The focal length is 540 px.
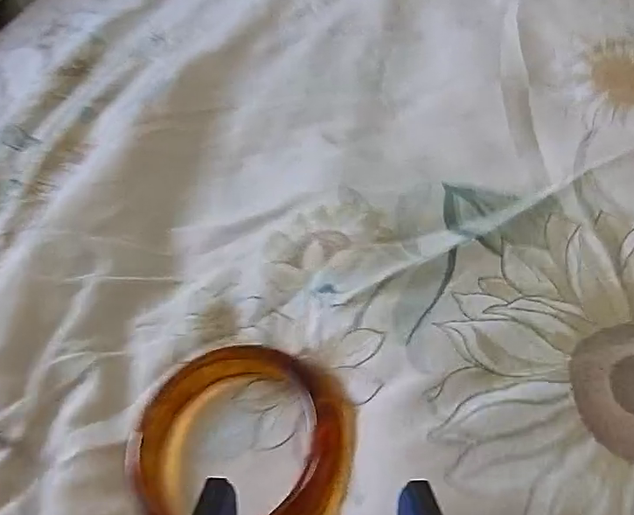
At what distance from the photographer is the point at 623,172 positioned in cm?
20.0

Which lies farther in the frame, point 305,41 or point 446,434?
point 305,41

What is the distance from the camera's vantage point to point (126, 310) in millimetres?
220

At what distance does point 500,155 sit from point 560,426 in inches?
5.17

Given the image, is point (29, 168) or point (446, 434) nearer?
point (446, 434)

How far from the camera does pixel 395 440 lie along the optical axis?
14.8cm

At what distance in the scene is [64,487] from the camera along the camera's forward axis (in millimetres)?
170

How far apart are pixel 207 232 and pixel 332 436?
0.407 feet

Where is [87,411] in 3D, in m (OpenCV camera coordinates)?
(-0.089, 0.057, 0.190)

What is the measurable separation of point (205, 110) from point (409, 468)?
245 millimetres

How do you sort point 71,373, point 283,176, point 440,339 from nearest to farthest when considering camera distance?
point 440,339
point 71,373
point 283,176

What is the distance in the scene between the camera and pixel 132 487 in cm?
16.7

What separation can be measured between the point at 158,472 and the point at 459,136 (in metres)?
0.194

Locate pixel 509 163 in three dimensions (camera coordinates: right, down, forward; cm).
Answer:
(8.3, -4.3, 22.3)

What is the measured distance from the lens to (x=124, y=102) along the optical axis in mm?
390

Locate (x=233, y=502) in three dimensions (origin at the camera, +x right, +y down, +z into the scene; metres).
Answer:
(-0.018, 0.053, 0.109)

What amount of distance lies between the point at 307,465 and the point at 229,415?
3.8 centimetres

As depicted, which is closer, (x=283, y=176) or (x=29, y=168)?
(x=283, y=176)

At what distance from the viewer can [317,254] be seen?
0.210m

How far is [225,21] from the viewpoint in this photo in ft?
1.430

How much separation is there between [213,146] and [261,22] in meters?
0.163

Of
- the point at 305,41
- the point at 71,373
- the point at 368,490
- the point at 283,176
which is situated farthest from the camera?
the point at 305,41

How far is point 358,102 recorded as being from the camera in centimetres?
28.7
